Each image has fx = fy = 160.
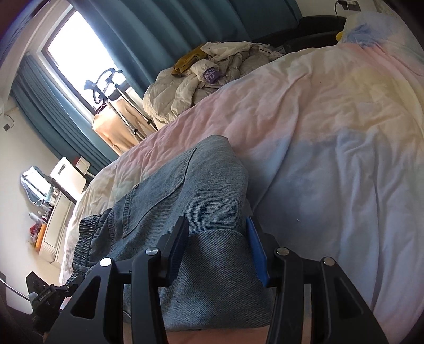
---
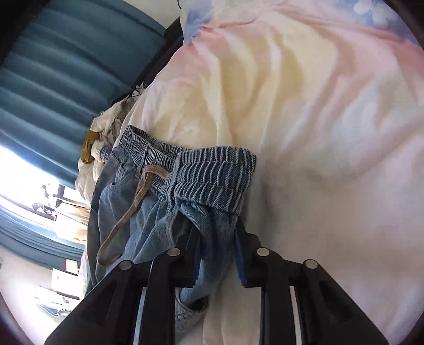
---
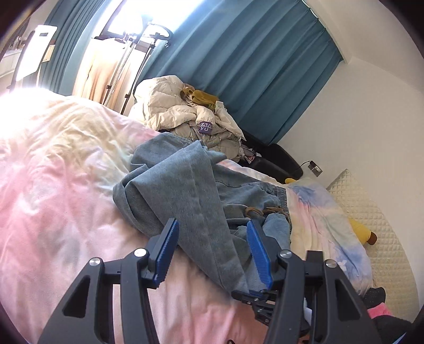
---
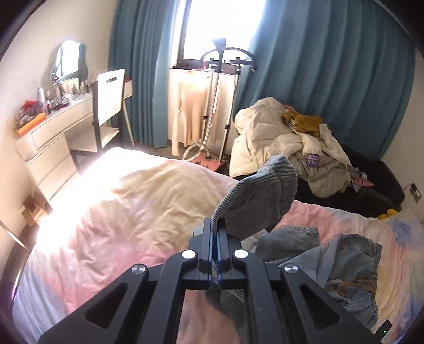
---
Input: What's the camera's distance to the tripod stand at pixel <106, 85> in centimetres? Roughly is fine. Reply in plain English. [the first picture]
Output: The camera sees the tripod stand at pixel <106, 85> at a depth of 83 cm.
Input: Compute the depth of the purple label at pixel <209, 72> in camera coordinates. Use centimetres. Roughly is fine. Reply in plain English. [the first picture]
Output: From the lens, the purple label at pixel <209, 72> is about 73 cm away.
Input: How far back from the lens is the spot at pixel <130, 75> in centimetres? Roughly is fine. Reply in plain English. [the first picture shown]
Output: The spot at pixel <130, 75> sits 101 cm from the camera.
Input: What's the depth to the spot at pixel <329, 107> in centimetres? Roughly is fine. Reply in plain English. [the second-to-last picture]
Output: The range from the camera to the spot at pixel <329, 107> is 136 cm.
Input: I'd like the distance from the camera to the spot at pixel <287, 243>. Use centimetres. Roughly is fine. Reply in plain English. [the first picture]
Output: Looking through the camera, the spot at pixel <287, 243> is about 16 cm away.
